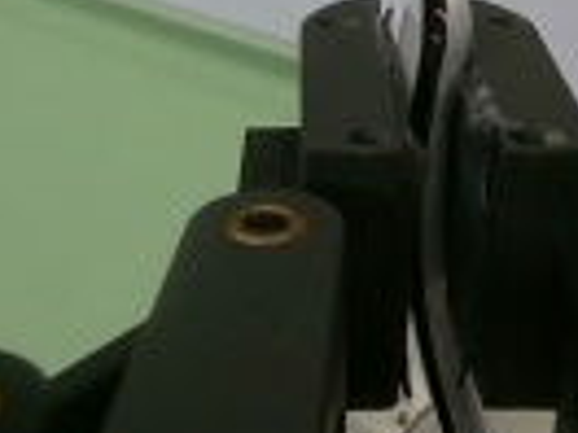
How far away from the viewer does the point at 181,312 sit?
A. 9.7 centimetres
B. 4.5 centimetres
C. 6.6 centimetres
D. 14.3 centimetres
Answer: C
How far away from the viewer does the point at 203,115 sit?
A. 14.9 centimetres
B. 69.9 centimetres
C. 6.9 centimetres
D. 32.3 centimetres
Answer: D
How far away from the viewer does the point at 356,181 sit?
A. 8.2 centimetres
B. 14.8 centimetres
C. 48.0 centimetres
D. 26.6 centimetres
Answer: A
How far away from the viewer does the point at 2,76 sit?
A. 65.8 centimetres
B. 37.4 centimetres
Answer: B
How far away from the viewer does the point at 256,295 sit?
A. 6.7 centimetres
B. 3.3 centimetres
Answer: A
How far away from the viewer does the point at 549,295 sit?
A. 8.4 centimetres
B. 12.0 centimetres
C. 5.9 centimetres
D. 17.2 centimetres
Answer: A
